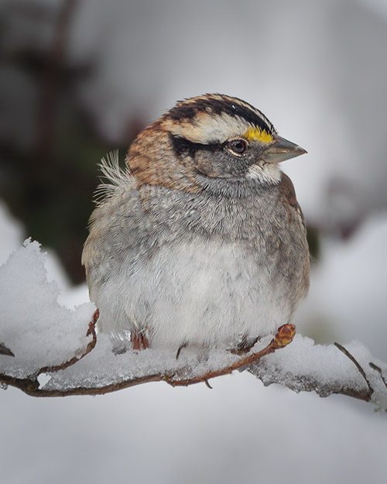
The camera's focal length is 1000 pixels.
Side to side, the width of the bird is about 4 cm.
Relative to the camera, the bird sits at a depth of 18 cm.
